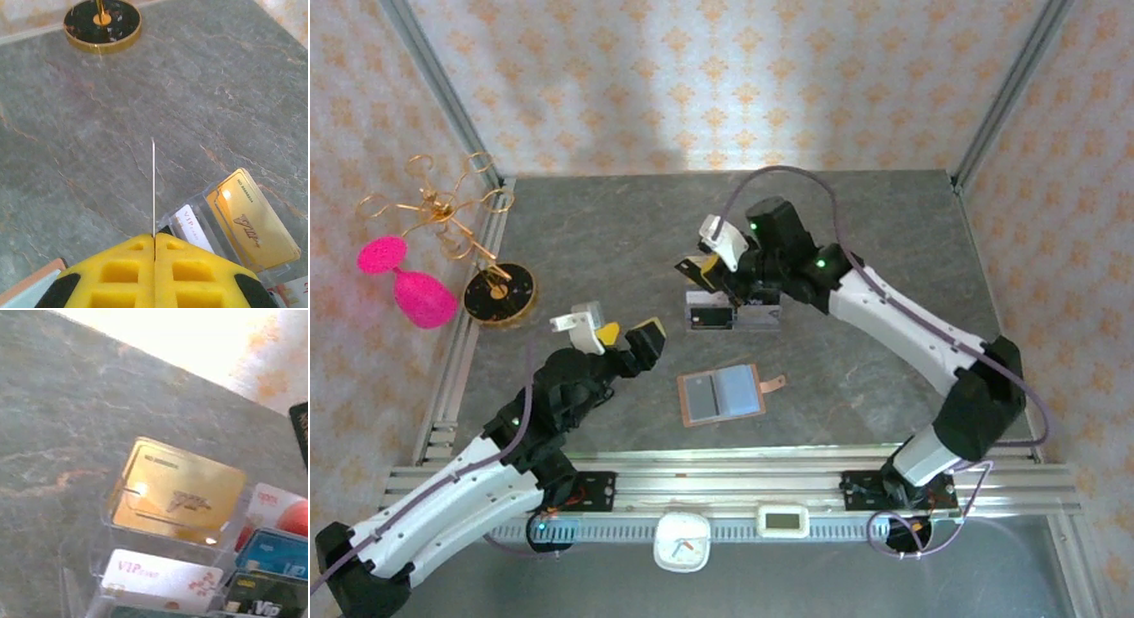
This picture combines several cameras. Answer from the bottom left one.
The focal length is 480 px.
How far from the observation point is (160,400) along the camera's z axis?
1.979ft

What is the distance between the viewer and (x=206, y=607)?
33.5 centimetres

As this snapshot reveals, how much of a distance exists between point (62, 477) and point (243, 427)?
1.113ft

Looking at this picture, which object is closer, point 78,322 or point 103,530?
point 103,530

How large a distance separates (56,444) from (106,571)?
0.593 feet

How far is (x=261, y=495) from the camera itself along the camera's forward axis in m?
0.36

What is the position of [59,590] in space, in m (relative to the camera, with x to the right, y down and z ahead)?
(-0.066, 0.089, 0.338)

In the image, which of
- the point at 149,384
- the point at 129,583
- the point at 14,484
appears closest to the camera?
the point at 129,583

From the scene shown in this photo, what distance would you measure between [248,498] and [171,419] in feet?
0.80

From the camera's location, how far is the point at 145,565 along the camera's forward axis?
304mm

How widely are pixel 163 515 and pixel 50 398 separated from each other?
219mm

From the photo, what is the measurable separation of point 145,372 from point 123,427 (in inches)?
5.51

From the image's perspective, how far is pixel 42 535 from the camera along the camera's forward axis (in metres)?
0.36

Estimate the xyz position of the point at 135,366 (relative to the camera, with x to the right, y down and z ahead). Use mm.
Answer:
(-22, -123, 631)

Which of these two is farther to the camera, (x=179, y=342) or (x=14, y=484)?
(x=179, y=342)

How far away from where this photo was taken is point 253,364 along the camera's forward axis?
0.73 m

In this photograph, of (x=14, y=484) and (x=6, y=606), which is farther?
(x=14, y=484)

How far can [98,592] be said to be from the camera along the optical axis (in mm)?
296

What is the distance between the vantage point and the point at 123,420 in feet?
1.73

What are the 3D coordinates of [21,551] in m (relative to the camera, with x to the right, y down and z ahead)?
(-0.093, 0.062, 0.344)

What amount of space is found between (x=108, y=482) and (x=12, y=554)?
12.9 cm

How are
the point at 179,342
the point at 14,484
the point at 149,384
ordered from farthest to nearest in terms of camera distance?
the point at 179,342
the point at 149,384
the point at 14,484

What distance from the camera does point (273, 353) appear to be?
0.72 m
